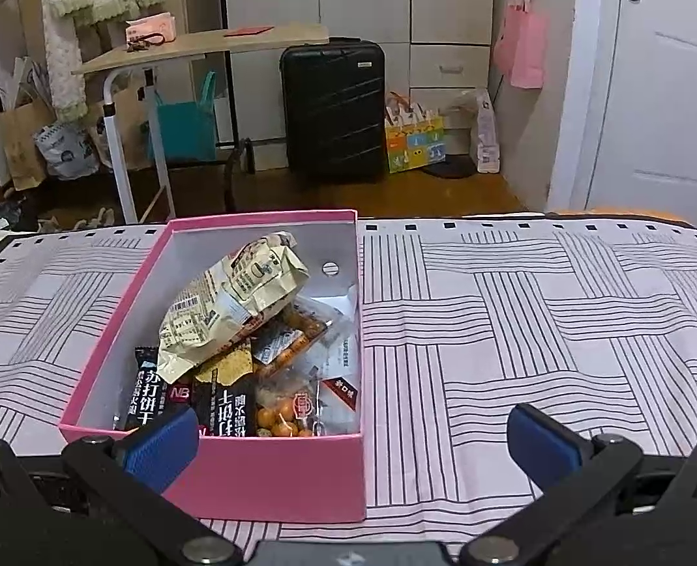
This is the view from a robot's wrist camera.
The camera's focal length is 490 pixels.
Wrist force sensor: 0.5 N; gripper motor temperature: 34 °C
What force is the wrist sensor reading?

The wrist force sensor reads 0.5 N.

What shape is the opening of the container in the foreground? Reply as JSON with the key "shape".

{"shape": "rectangular"}

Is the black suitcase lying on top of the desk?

No, it's on the floor.

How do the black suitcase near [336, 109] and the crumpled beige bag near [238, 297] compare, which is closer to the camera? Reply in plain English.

Out of the black suitcase near [336, 109] and the crumpled beige bag near [238, 297], closest to the camera is the crumpled beige bag.

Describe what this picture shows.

An open pink box of packaged snacks sits on a white cloth with black lines, between a gripper's two fingers, with a desk, a black suitcase and several bags in the room behind.

